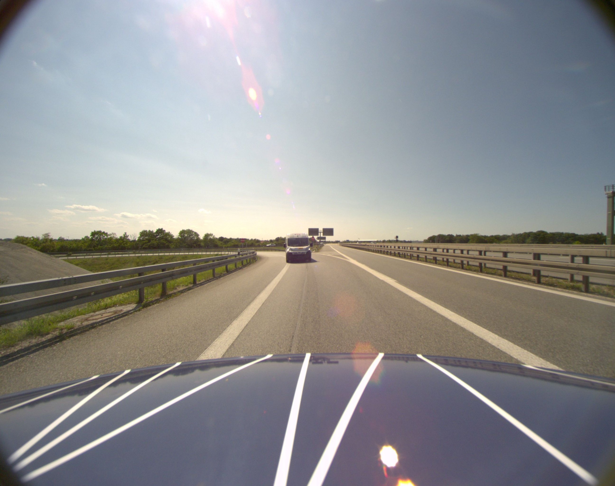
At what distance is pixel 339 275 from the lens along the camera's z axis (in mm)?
10683

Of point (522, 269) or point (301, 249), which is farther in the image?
point (301, 249)

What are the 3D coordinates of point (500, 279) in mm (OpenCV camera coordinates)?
(8263, 1455, 9309)

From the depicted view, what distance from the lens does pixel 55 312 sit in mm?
3816

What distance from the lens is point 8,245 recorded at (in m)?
35.9

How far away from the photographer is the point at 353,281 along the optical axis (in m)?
8.98

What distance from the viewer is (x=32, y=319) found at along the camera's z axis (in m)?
3.49

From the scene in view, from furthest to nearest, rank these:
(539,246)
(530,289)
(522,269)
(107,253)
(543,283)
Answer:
1. (107,253)
2. (539,246)
3. (543,283)
4. (522,269)
5. (530,289)

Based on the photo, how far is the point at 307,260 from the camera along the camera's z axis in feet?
56.6

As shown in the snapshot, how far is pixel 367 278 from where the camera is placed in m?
9.70

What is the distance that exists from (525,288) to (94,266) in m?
84.4

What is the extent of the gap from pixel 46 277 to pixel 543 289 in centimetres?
4876

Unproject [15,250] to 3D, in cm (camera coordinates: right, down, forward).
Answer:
(-4106, 68, 3021)

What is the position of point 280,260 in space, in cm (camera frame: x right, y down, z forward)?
(-281, 149, 2175)

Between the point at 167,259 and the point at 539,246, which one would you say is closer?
the point at 539,246

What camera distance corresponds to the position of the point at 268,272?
1269 centimetres

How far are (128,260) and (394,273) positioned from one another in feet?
252

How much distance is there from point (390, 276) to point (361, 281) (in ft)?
5.51

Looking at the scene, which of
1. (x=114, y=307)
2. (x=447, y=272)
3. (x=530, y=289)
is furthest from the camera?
(x=447, y=272)

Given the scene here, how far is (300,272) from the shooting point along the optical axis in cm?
1218

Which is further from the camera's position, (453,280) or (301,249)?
(301,249)

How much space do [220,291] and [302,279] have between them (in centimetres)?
354

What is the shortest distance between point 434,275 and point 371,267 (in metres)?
4.01
